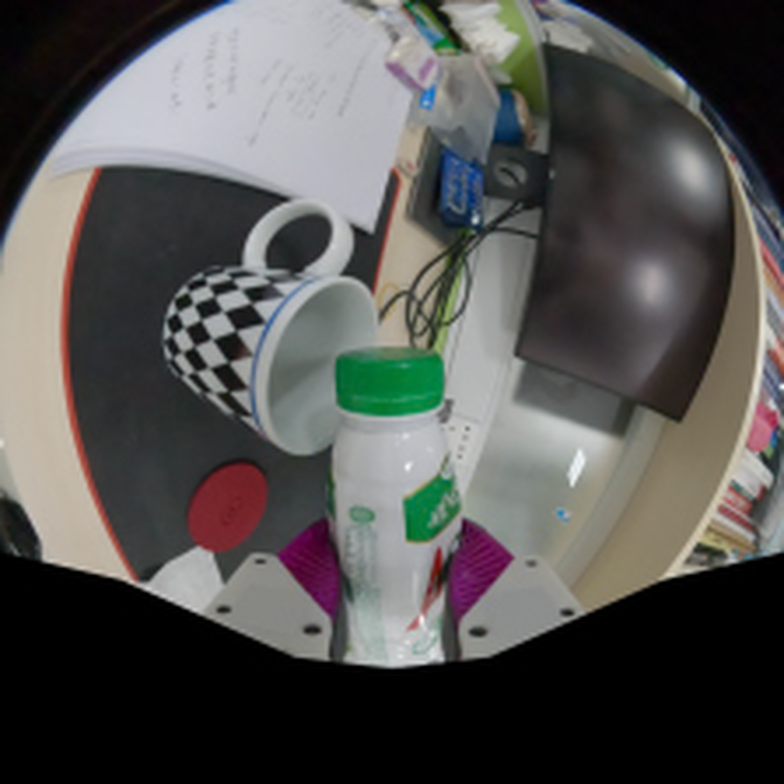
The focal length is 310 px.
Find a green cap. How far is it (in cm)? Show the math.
Location: (372, 383)
Opposite edges: (337, 381), (442, 381)
Span in the image = 442 - 337 = 105 px
True span ≈ 3.3 cm
Depth = focal length × true span / span in the image = 310 × 3.3 / 105 = 9.7 cm
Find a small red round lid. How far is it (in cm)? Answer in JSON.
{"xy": [225, 509], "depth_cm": 20.1}
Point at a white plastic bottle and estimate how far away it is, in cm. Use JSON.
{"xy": [393, 495], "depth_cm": 9.2}
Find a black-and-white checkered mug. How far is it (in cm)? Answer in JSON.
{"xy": [260, 344], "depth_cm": 8.8}
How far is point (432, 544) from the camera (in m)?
0.098
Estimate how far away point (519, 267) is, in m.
0.444
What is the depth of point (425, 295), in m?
0.439
